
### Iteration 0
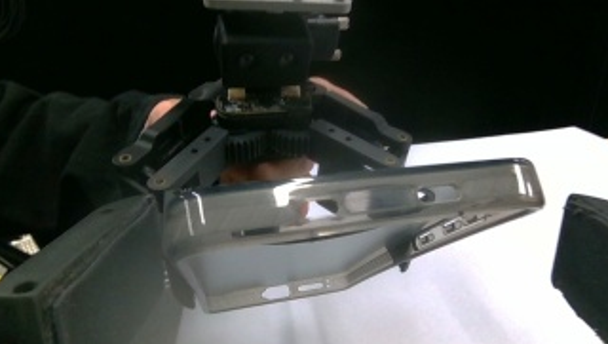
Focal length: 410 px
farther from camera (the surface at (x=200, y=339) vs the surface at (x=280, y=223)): The surface at (x=200, y=339)
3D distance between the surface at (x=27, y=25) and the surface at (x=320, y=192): 1.109 m
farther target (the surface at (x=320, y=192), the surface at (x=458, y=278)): The surface at (x=458, y=278)
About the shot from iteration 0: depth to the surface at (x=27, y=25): 0.938 m
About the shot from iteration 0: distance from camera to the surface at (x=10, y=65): 0.959 m

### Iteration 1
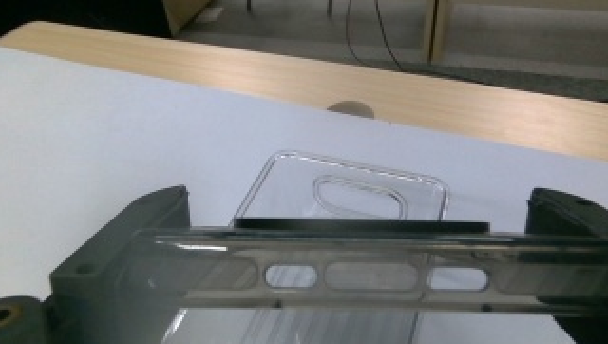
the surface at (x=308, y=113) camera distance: 0.375 m

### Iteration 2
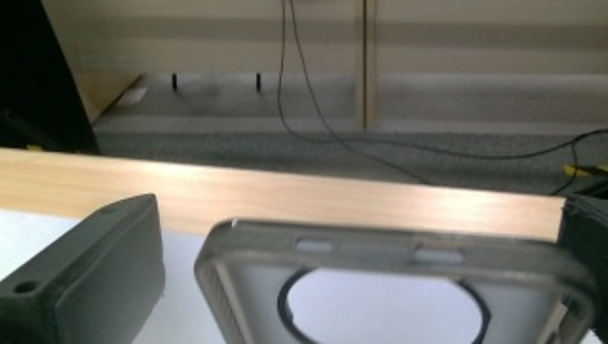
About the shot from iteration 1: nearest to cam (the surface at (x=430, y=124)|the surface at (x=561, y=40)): The surface at (x=430, y=124)
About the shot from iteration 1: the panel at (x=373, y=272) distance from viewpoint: 0.069 m
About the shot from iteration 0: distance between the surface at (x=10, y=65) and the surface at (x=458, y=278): 1.069 m
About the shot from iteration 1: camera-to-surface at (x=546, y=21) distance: 1.677 m
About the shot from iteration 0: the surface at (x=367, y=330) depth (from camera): 0.265 m
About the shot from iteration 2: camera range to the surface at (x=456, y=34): 1.275 m
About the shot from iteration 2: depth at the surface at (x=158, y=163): 0.422 m
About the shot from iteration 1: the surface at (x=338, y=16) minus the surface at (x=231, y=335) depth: 1.680 m
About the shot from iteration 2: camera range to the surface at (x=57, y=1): 1.450 m
